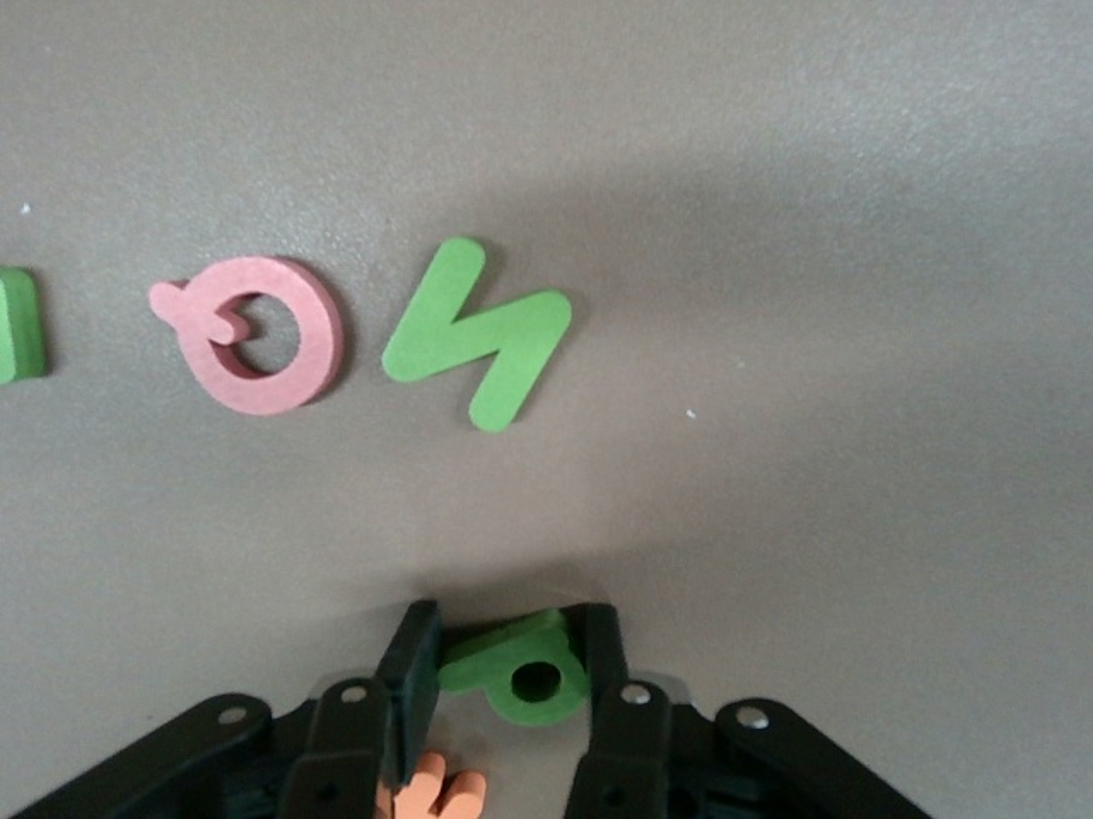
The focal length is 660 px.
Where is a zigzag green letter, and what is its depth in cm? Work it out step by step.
Position in the image: (431, 342)
Edges: (412, 297), (540, 372)
Span in the image = √((540 − 412)² + (372 − 297)²) = 148 px
True span ≈ 3.0 cm
Distance from the camera = focal length × true span / span in the image = 660 × 3.0 / 148 = 13.4 cm
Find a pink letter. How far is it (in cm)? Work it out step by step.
Position in the image: (198, 306)
Edges: (216, 264), (305, 403)
Span in the image = √((305 − 216)² + (403 − 264)²) = 165 px
True span ≈ 3.2 cm
Distance from the camera = focal length × true span / span in the image = 660 × 3.2 / 165 = 12.8 cm
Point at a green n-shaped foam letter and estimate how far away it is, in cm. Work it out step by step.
Position in the image: (21, 319)
Edges: (23, 270), (23, 377)
Span in the image = 377 − 270 = 107 px
True span ≈ 2.3 cm
Distance from the camera = focal length × true span / span in the image = 660 × 2.3 / 107 = 14.2 cm
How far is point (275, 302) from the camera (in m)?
0.139
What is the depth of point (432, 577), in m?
0.155
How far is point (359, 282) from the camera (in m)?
0.139
